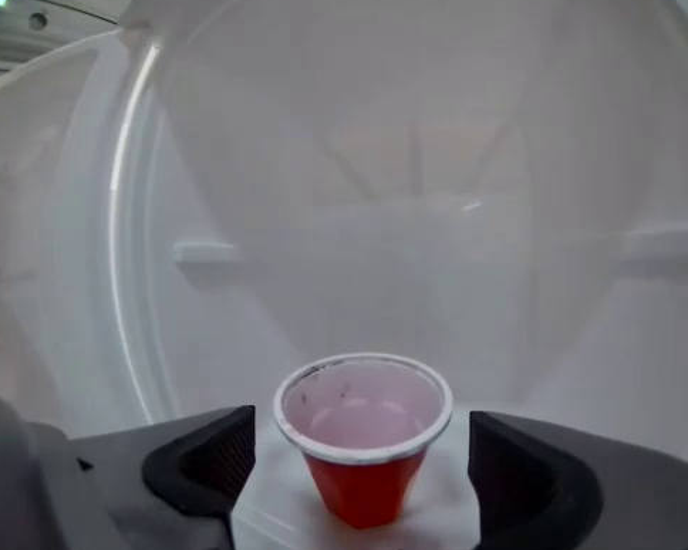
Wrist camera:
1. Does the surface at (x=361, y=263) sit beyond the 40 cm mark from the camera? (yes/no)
No.
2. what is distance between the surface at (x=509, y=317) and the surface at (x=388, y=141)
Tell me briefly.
The real-world distance between the surface at (x=509, y=317) and the surface at (x=388, y=141) is approximately 19 cm.
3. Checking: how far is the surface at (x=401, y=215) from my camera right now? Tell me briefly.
The distance between the lens and the surface at (x=401, y=215) is 19 cm.
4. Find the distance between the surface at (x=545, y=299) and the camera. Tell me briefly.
The z-distance from the camera to the surface at (x=545, y=299) is 14 cm.
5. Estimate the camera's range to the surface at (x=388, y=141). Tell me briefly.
The surface at (x=388, y=141) lies at roughly 19 cm from the camera.
